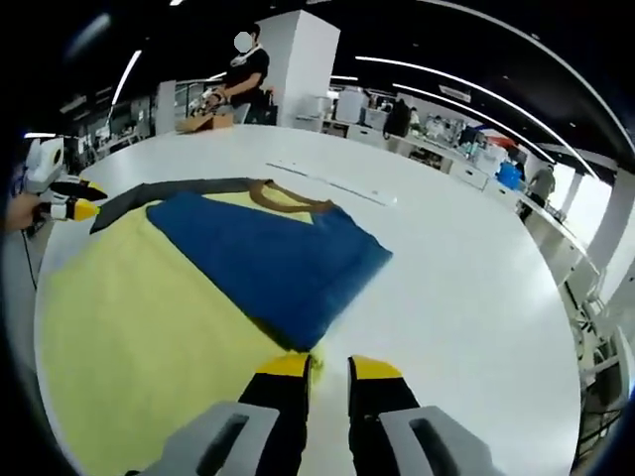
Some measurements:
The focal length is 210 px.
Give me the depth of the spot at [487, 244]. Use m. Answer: 0.299 m.
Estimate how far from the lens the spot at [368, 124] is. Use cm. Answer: 185.9 cm.
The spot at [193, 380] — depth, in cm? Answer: 9.7 cm.
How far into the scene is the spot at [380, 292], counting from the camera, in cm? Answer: 18.3 cm.
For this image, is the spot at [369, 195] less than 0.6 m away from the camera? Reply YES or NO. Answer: YES.
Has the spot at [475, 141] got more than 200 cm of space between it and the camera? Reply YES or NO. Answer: YES.
